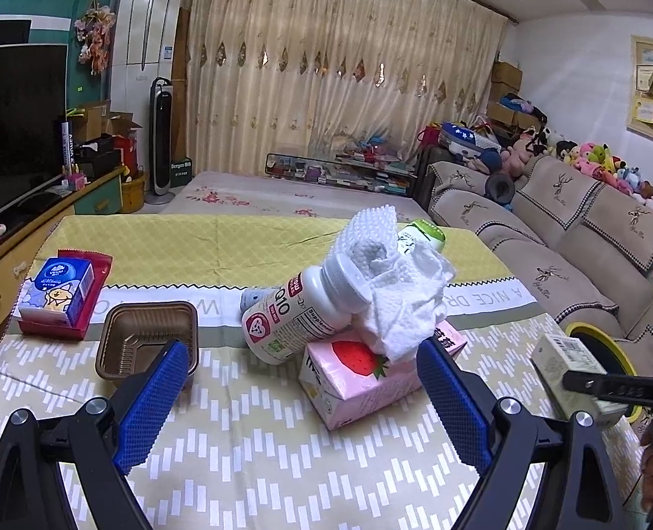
(1) Range to the point at (x=106, y=154)?
Solution: 1.46 m
(2) If you measured straight from the point at (x=441, y=196) to the point at (x=41, y=278) with a ruler, what would you get?
Solution: 2.17 m
(3) Camera-wise, the point at (x=305, y=476) or the point at (x=441, y=196), which is closer?
Solution: The point at (x=305, y=476)
(4) Report the depth value at the point at (x=258, y=50).
Solution: 2.12 m
(5) Which is the closer of the two, the point at (x=41, y=278) or the point at (x=83, y=389)?
Solution: The point at (x=83, y=389)
(6) Tell me how far into the scene the point at (x=219, y=21) sits, measured from the camera.
Solution: 1.89 m
